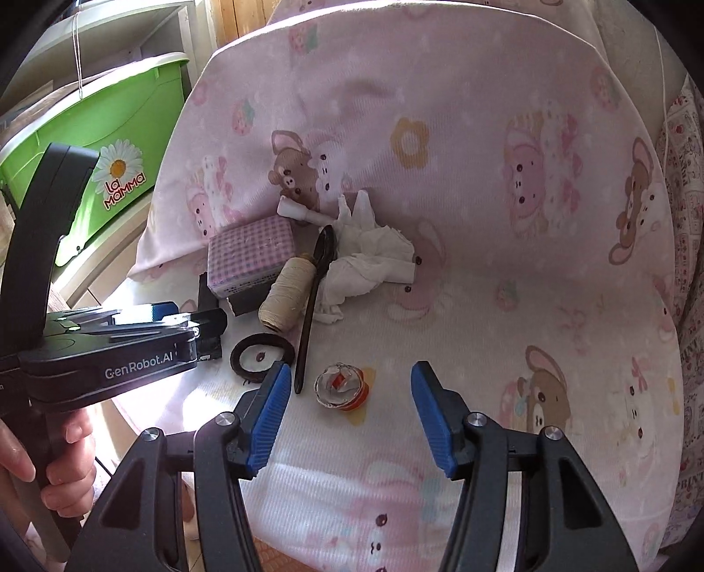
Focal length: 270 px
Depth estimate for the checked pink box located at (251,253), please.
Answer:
approximately 19.5 cm
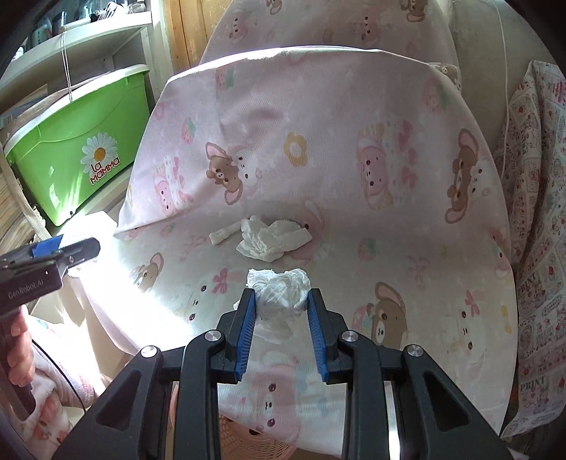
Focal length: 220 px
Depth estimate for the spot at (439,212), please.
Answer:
approximately 18.3 cm
